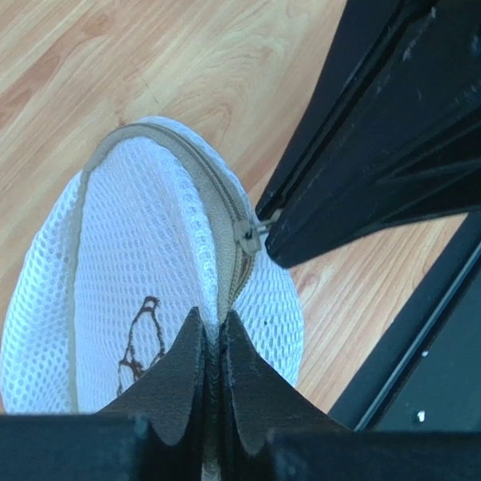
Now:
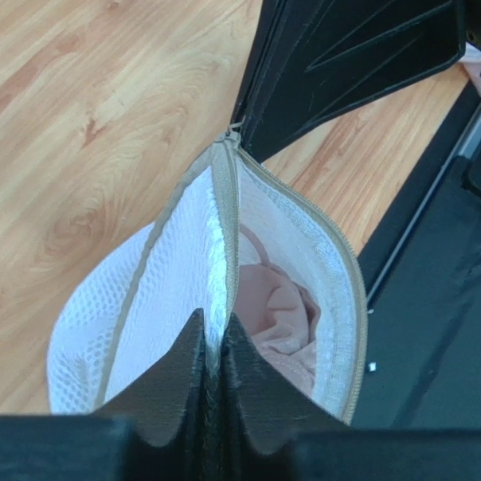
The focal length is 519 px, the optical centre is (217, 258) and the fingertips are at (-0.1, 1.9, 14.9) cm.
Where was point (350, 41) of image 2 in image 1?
[449, 154]
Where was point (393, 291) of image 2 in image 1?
[452, 329]
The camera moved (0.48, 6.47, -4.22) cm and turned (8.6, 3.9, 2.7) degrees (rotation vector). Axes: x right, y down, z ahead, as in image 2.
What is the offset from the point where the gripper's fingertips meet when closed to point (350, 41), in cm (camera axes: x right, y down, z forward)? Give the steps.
Same point in image 1: (449, 154)
Lens distortion: small
Without the rotation = (449, 154) rotated by (-8.6, -3.9, -2.7) degrees = (401, 225)
Shift in y = 225 - 41 = 184 px
Pixels from centre = 225 - 258 = -33 px
Depth = (focal length × move down - pixels from centre × move ahead) / shift = (519 × 6.47 - (-33) × (-4.22)) / 184 = (3357.93 - 139.26) / 184 = 3218.67 / 184 = 17.5 cm
Right of the camera = (x - centre x) × depth / focal length = (350 - 217) × 17.5 / 519 = 4.5 cm
Down from the camera = (y - centre y) × depth / focal length = (41 - 258) × 17.5 / 519 = -7.3 cm
Offset = (right, down, depth) - fingertips = (4.5, -7.3, 17.5) - (-0.1, 1.9, 14.9) = (4.6, -9.2, 2.6) cm
Between the fingers? no
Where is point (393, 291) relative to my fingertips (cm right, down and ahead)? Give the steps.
Same point in image 1: (452, 329)
Lens distortion: small
Without the rotation = (452, 329) rotated by (-8.6, -3.9, -2.7) degrees = (422, 397)
Shift in y = 397 - 291 = 106 px
Pixels from centre = 397 - 258 = 139 px
Depth = (focal length × move down - pixels from centre × move ahead) / shift = (519 × 6.47 - 139 × (-4.22)) / 106 = (3357.93 - (-586.58)) / 106 = 3944.51 / 106 = 37.2 cm
Right of the camera = (x - centre x) × depth / focal length = (393 - 217) × 37.2 / 519 = 12.6 cm
Down from the camera = (y - centre y) × depth / focal length = (291 - 258) × 37.2 / 519 = 2.4 cm
Offset = (right, down, depth) - fingertips = (12.6, 2.4, 37.2) - (-0.1, 1.9, 14.9) = (12.7, 0.5, 22.3) cm
Between the fingers? no
